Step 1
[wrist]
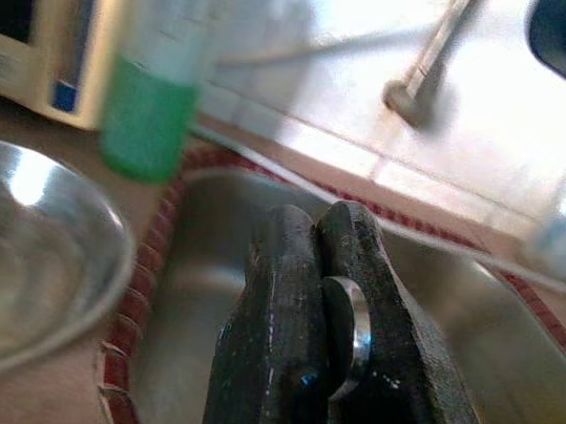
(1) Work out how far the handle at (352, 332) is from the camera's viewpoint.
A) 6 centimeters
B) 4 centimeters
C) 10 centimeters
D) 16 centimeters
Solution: A
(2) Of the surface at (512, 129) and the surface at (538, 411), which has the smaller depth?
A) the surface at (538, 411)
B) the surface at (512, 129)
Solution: A
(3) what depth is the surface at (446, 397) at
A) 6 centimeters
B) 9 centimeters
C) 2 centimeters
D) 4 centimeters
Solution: A
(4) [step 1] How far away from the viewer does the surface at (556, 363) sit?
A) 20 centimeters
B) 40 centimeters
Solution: B
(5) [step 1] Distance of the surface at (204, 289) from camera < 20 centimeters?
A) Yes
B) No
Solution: B
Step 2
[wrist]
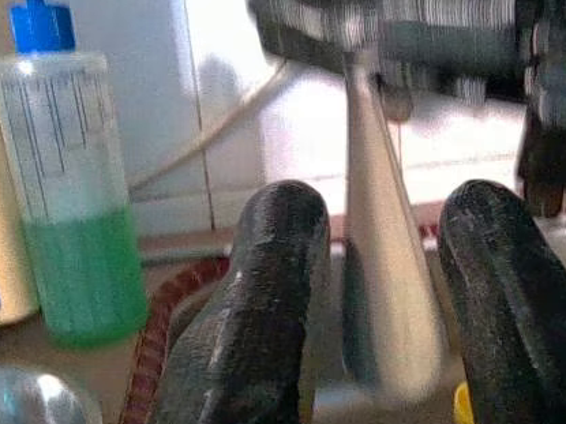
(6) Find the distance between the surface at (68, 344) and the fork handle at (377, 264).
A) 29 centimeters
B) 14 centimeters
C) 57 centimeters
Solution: A
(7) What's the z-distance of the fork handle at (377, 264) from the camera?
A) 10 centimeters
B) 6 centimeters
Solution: A
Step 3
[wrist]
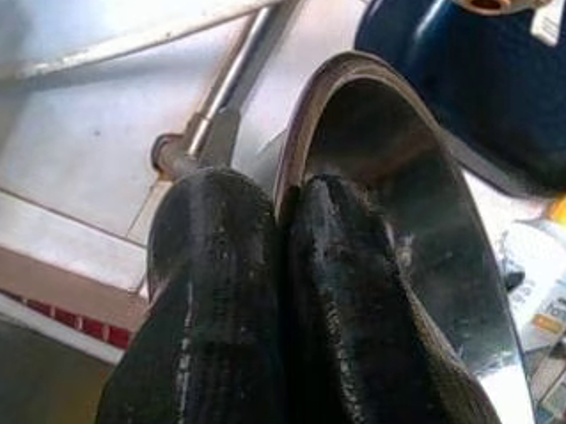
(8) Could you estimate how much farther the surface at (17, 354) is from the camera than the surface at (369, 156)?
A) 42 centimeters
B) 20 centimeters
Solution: B
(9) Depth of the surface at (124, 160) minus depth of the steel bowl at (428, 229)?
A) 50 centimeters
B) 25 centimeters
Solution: B
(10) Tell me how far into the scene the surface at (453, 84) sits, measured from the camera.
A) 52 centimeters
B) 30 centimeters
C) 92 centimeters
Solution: A
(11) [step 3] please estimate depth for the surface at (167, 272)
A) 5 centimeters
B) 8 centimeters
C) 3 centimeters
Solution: B
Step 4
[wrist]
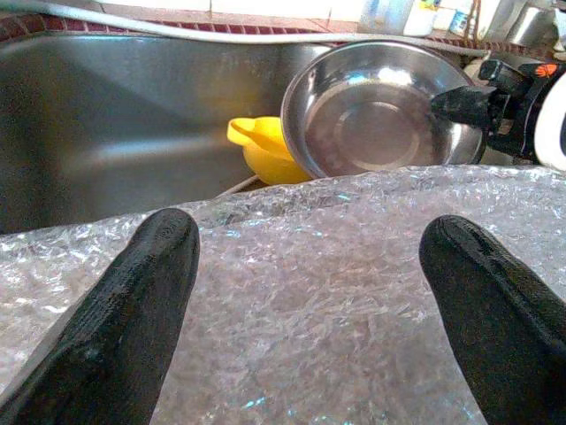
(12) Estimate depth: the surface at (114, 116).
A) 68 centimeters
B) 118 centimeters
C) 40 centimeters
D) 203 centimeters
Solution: C
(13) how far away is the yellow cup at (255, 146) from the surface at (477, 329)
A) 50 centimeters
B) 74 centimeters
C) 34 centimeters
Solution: C
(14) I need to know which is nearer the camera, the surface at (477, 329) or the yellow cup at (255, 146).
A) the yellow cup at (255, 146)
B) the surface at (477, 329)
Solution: B
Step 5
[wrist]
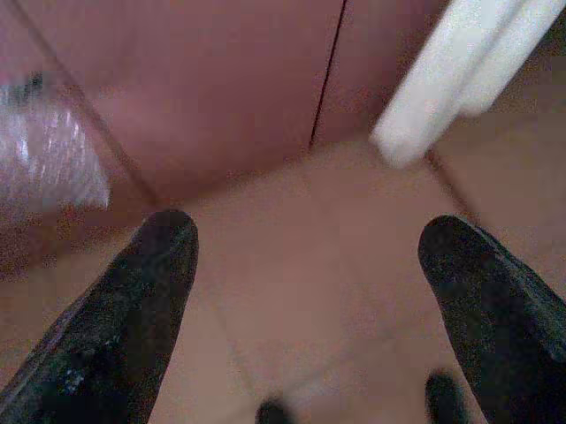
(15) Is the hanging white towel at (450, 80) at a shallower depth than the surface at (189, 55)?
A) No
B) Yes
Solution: A
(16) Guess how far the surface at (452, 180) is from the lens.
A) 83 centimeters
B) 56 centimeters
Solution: A
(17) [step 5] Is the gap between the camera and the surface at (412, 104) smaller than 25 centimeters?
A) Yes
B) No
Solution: B
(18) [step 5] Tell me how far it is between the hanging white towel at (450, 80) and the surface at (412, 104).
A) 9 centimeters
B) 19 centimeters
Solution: A
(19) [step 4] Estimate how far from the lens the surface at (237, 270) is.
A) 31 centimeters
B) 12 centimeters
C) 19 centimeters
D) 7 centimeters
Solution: B
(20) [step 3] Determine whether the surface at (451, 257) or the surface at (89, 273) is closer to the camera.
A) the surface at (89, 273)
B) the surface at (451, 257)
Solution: B
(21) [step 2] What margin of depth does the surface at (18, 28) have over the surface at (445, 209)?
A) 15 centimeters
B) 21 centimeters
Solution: B
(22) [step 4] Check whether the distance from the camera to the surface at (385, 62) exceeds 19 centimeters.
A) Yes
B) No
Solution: A
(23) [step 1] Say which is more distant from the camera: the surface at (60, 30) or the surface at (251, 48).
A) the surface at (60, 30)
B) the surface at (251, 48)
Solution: B
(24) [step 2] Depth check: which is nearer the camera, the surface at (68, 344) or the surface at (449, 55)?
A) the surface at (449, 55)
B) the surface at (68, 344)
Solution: A
